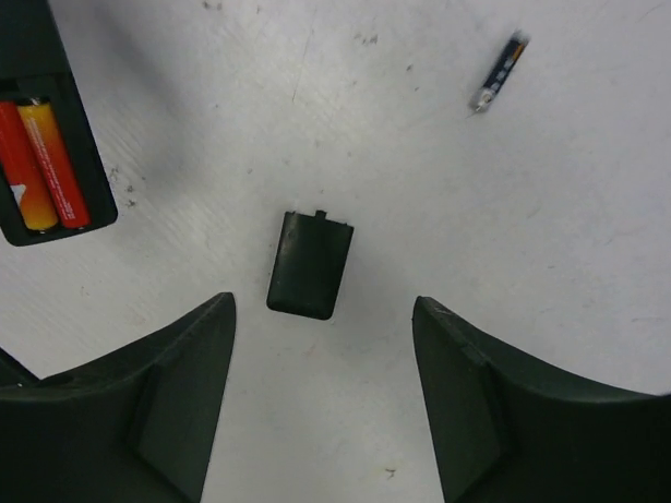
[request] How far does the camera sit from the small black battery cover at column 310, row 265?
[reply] About 0.240 m
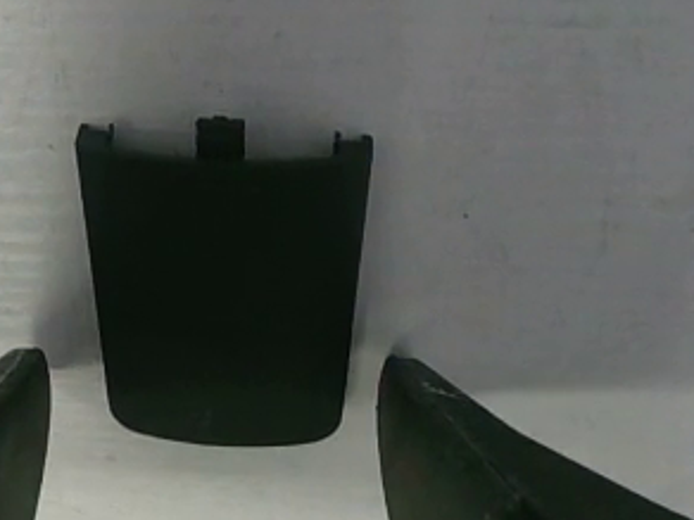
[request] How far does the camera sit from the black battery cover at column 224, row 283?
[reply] About 0.129 m
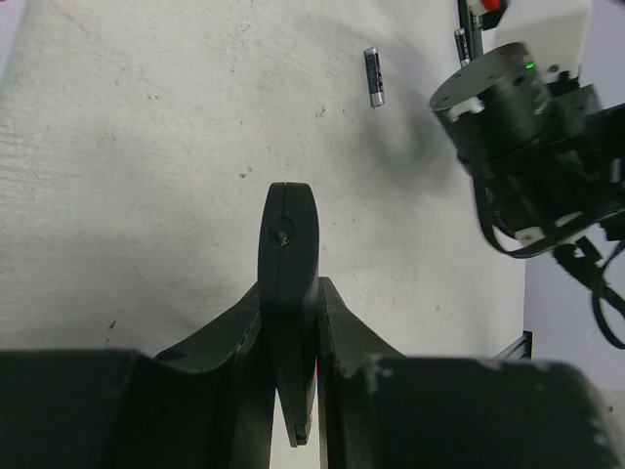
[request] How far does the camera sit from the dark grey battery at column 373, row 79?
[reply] About 0.296 m
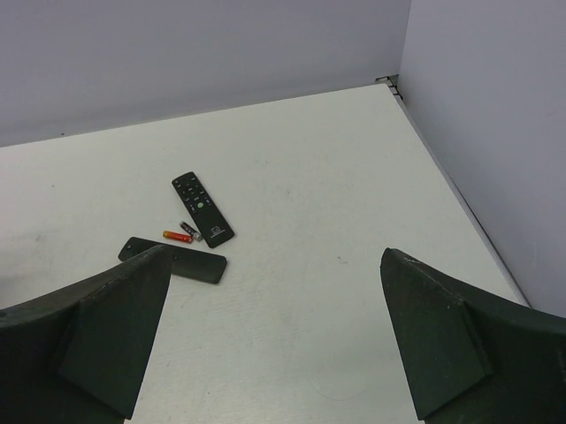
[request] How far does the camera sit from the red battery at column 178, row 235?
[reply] About 0.484 m
